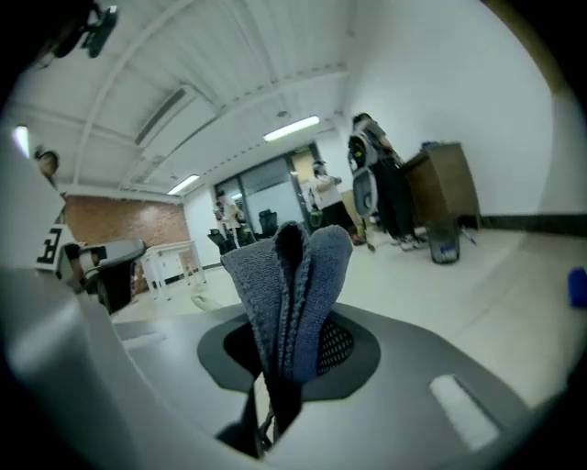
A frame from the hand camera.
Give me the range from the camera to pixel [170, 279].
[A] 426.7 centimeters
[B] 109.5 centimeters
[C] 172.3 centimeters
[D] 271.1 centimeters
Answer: [D]
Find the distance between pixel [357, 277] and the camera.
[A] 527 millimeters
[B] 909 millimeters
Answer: [B]
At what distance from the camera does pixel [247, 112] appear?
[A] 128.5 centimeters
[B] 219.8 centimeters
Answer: [B]
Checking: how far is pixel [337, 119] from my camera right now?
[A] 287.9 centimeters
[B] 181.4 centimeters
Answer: [A]
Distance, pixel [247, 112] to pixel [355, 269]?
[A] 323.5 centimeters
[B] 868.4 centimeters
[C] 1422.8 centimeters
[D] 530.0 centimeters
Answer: [A]
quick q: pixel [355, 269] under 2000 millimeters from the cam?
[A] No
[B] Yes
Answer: [B]
